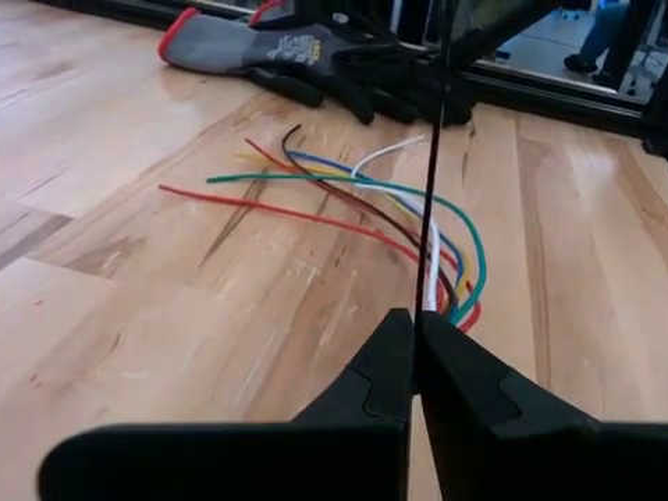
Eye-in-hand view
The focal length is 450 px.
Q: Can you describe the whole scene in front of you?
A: A bundle of thin, coloured wires lies fanned out on a light wooden surface, just beyond the tips of my black gripper. Behind the wires are grey and black work gloves with red cuffs, next to a dark frame. Past the frame, part of a room is visible, including someone's leg and dark shoe.
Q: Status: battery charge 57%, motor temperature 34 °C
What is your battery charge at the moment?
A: It's at 57%.
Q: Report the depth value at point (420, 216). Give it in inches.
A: 10.6 inches
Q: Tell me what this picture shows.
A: It shows a black gripper at the end of a bunch of multicoloured wires on a wooden surface, with work gloves lying behind them.
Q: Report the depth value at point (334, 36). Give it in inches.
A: 15.8 inches
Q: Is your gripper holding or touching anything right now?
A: My gripper's tips appear to be at one end of a bundle of coloured wires, though I can't tell for sure whether they're gripping it.
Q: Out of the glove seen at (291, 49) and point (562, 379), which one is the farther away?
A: the glove seen at (291, 49)
